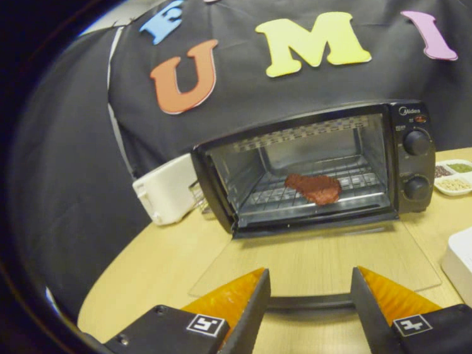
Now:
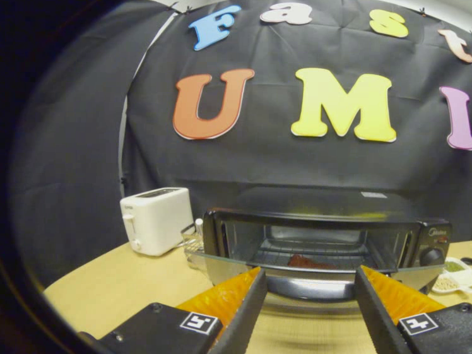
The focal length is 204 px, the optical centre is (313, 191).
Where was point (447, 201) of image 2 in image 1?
[444, 111]
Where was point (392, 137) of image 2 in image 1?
[367, 57]
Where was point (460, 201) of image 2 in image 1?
[459, 111]
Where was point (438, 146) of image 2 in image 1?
[416, 58]
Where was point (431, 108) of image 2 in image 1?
[399, 29]
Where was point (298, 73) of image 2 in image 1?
[257, 29]
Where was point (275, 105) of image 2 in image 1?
[245, 59]
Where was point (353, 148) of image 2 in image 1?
[331, 74]
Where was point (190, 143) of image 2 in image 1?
[181, 116]
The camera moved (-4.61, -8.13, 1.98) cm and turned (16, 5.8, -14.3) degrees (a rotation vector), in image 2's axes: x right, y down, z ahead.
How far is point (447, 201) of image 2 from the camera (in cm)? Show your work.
Same point in image 1: (444, 111)
Lens distortion: too large to triangulate
Estimated depth ≈ 64.0 cm
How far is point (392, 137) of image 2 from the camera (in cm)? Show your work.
Same point in image 1: (367, 57)
Lens distortion: too large to triangulate
Estimated depth ≈ 62.1 cm
